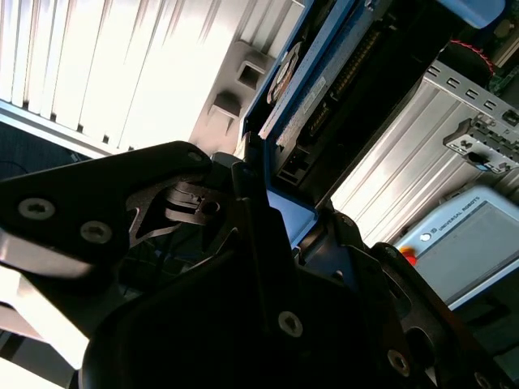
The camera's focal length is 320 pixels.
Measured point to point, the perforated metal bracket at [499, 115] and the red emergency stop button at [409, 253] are 33.5 cm apart.
